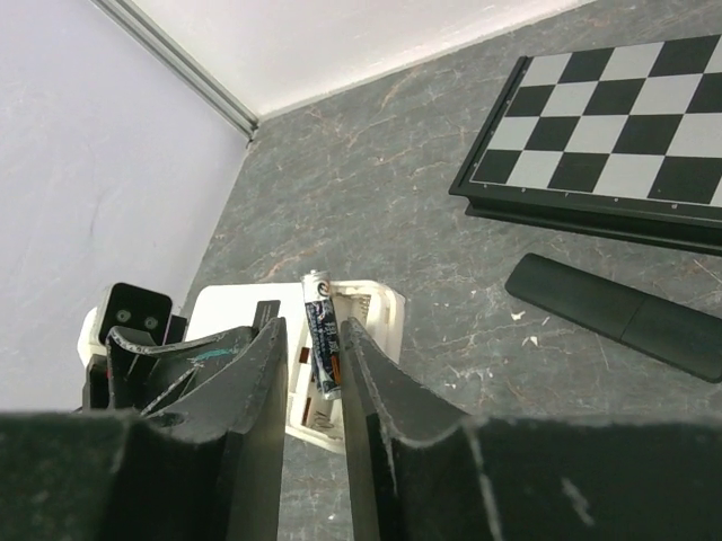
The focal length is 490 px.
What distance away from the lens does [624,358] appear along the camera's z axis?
34.2cm

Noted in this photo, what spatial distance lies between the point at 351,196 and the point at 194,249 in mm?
345

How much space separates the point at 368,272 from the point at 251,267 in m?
0.202

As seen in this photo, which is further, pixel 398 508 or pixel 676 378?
pixel 676 378

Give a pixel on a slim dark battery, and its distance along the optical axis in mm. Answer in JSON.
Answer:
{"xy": [323, 338], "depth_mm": 155}

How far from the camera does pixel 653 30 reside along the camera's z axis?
1.492ft

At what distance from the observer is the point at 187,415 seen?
74 millimetres

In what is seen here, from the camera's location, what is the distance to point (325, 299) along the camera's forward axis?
0.159 m

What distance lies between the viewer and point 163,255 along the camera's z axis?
768 mm

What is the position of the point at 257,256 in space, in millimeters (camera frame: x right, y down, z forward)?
(-141, -19, 654)

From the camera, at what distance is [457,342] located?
0.420 meters

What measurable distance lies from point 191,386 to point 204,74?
2.449 feet

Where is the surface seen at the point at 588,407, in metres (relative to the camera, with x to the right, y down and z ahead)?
(0.152, 0.092, 0.340)

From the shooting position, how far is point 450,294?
44.6 centimetres

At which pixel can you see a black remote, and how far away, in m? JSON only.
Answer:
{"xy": [625, 316], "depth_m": 0.343}

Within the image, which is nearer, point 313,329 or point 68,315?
point 313,329

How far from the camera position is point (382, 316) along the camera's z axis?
0.495 ft

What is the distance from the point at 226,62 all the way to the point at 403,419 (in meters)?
0.829

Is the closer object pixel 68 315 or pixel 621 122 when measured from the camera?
pixel 621 122
